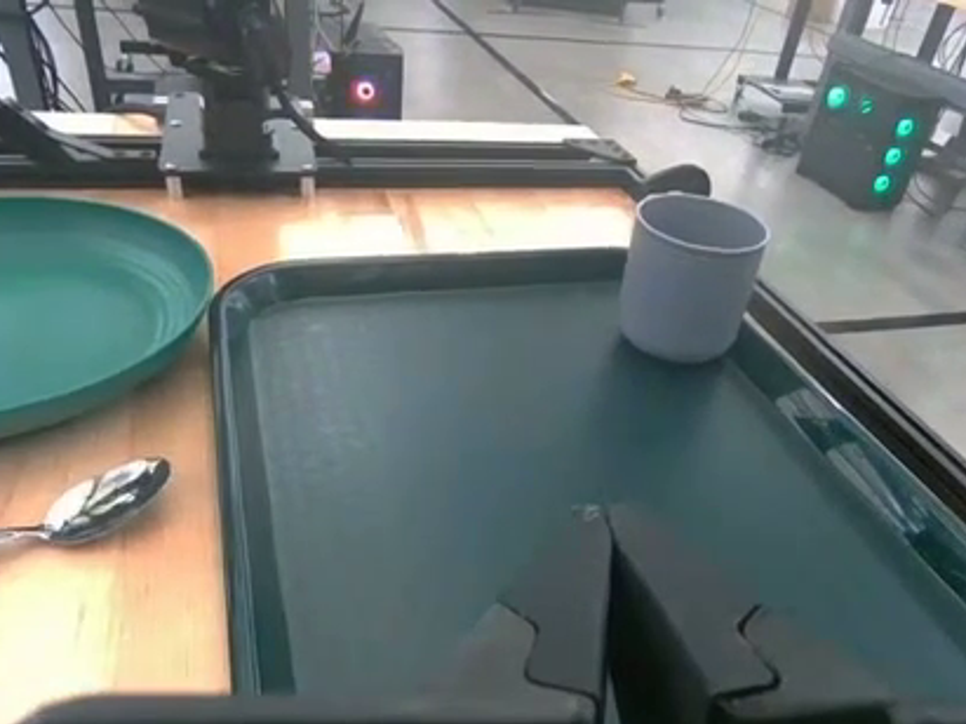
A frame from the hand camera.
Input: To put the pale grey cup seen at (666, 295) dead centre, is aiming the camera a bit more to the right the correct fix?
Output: Yes
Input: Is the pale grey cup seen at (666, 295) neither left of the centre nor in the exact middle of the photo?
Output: Yes
